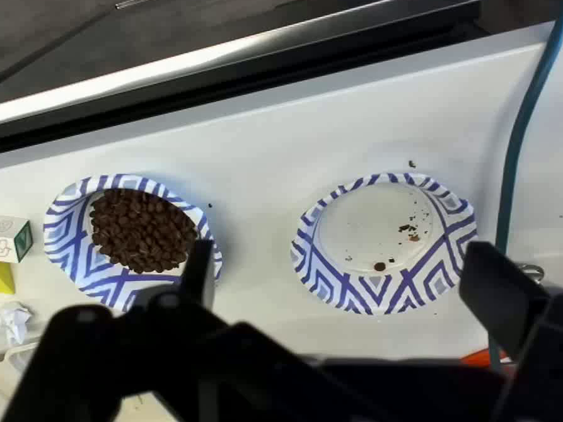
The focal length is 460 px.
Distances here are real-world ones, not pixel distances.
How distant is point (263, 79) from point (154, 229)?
16.5cm
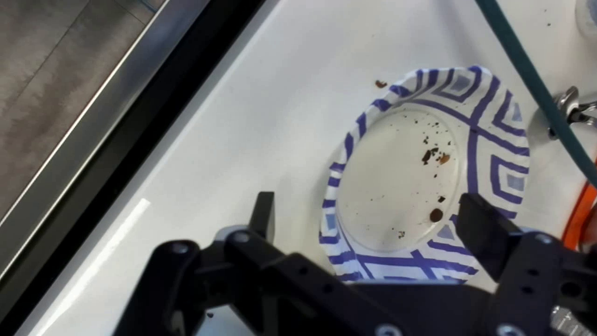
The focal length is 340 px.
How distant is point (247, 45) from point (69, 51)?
92.8cm
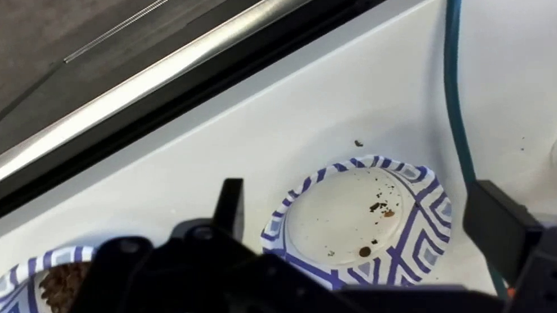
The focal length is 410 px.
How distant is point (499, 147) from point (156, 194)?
27.1cm
